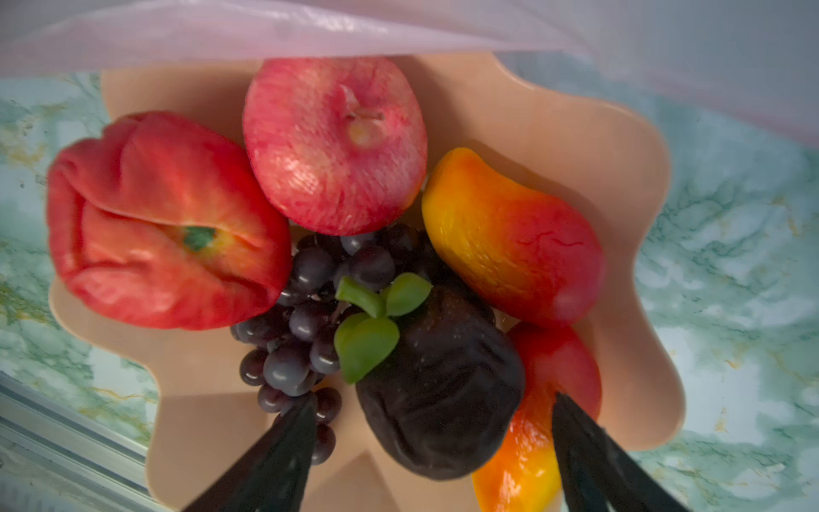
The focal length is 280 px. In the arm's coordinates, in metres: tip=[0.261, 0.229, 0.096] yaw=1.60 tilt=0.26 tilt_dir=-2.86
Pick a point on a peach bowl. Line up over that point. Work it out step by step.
Peach bowl: at (576, 134)
Going straight down, the gripper lands at: (429, 411)
Offset right in the picture ≈ 0.050 m
Offset up in the picture ≈ 0.086 m
Picture right, in the arm's axes = (cos(yaw), sin(yaw)) = (cos(1.60), sin(1.60)) = (-0.029, 1.000)
Picture up, in the arm's axes = (-sin(yaw), cos(yaw)) = (-1.000, -0.029)
Move = offset right * picture right + offset up * picture up = 0.050 * (-0.029, 1.000) + 0.086 * (-1.000, -0.029) = (-0.087, 0.048) m
Target = tip + move = (0.261, 0.229) + (-0.087, 0.048) = (0.174, 0.277) m
Length of the move = sqrt((-0.087)^2 + 0.048^2) = 0.099 m
Lined up to begin with (within 0.02 m)? 0.099 >= 0.02, so no
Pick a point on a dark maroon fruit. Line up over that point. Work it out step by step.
Dark maroon fruit: at (443, 400)
Going straight down, the gripper lands at: (429, 411)
Offset right in the picture ≈ 0.004 m
Offset up in the picture ≈ 0.010 m
Picture right, in the arm's axes = (cos(yaw), sin(yaw)) = (cos(1.60), sin(1.60)) = (-0.029, 1.000)
Picture up, in the arm's axes = (-sin(yaw), cos(yaw)) = (-1.000, -0.029)
Move = offset right * picture right + offset up * picture up = 0.004 * (-0.029, 1.000) + 0.010 * (-1.000, -0.029) = (-0.010, 0.004) m
Target = tip + move = (0.261, 0.229) + (-0.010, 0.004) = (0.251, 0.233) m
Length of the move = sqrt((-0.010)^2 + 0.004^2) = 0.011 m
Lined up to begin with (within 0.02 m)? 0.011 < 0.02, so yes
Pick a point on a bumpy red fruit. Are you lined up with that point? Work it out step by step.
Bumpy red fruit: at (164, 222)
Going straight down, the gripper lands at: (429, 411)
Offset right in the picture ≈ -0.075 m
Offset up in the picture ≈ 0.059 m
Picture right, in the arm's axes = (cos(yaw), sin(yaw)) = (cos(1.60), sin(1.60)) = (-0.029, 1.000)
Picture up, in the arm's axes = (-sin(yaw), cos(yaw)) = (-1.000, -0.029)
Move = offset right * picture right + offset up * picture up = -0.075 * (-0.029, 1.000) + 0.059 * (-1.000, -0.029) = (-0.057, -0.077) m
Target = tip + move = (0.261, 0.229) + (-0.057, -0.077) = (0.204, 0.152) m
Length of the move = sqrt((-0.057)^2 + (-0.077)^2) = 0.096 m
Lined up (within 0.02 m)? 0.096 >= 0.02, so no
